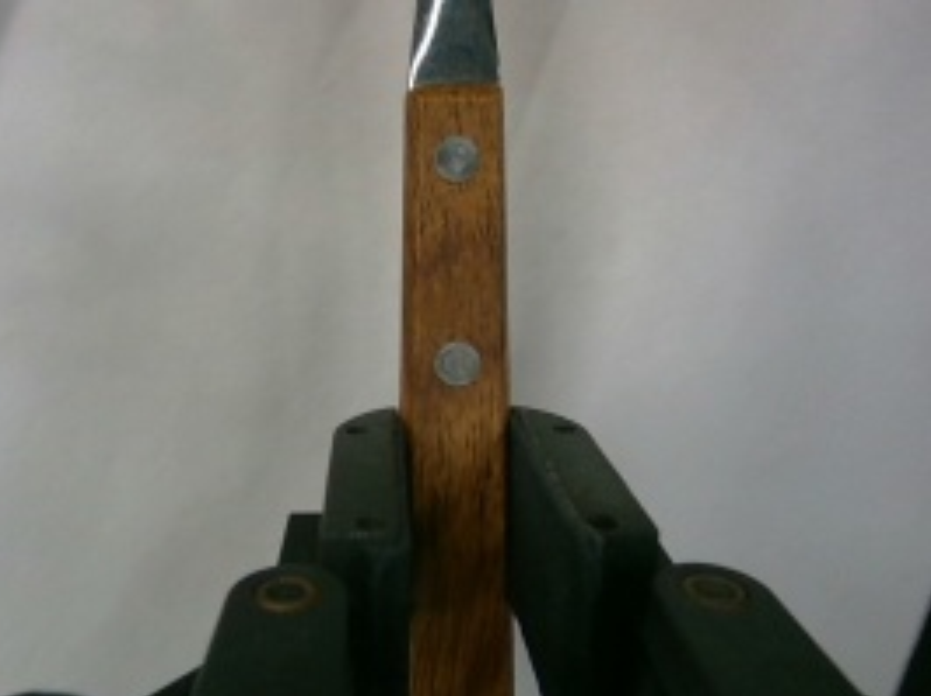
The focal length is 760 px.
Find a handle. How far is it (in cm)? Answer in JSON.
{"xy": [456, 330], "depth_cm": 8.4}
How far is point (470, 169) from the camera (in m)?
0.084
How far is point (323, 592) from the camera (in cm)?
6.6
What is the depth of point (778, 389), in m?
0.143
